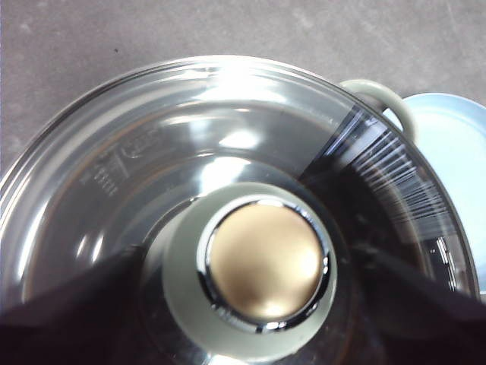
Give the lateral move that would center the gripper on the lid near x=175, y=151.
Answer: Something like 0.042 metres left.
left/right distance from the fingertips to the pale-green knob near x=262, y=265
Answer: Roughly 0.004 metres right.
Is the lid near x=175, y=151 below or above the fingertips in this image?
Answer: The lid near x=175, y=151 appears above the fingertips in the image.
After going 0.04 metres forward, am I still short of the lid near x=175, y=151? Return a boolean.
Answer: True
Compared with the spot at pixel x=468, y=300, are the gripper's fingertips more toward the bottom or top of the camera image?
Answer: The gripper's fingertips are nearer the top of the camera image than the spot at pixel x=468, y=300.
